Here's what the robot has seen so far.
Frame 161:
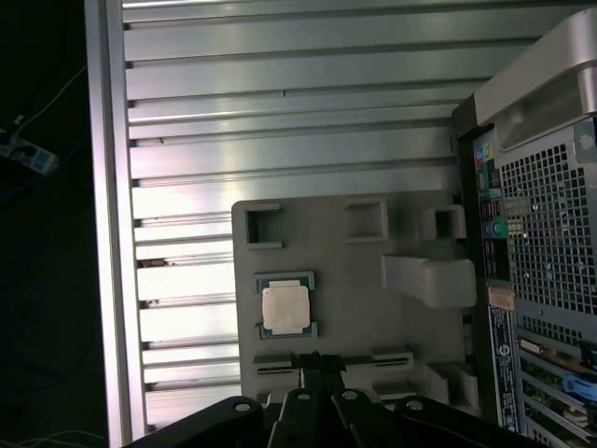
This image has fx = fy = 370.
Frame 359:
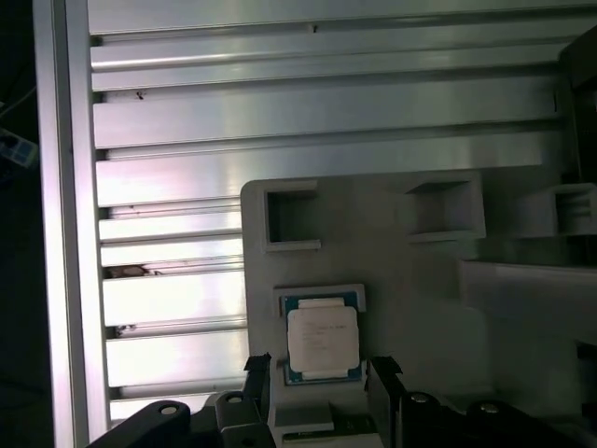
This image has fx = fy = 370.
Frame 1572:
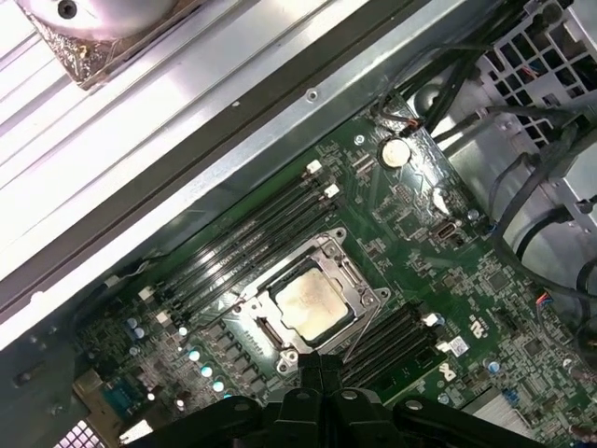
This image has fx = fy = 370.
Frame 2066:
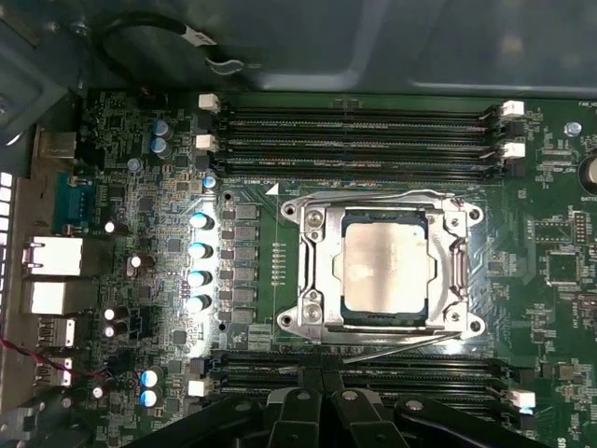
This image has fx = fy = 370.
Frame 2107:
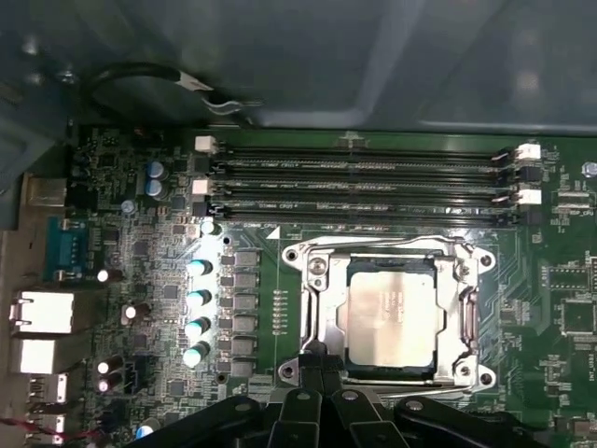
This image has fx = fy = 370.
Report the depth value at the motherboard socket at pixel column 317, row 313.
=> I'd say 176 mm.
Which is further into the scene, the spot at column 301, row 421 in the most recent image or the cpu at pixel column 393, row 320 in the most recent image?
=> The cpu at pixel column 393, row 320 in the most recent image is the farther one.
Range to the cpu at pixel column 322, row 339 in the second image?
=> That's 225 mm.
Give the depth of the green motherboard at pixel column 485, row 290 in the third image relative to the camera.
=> I'd estimate 278 mm.
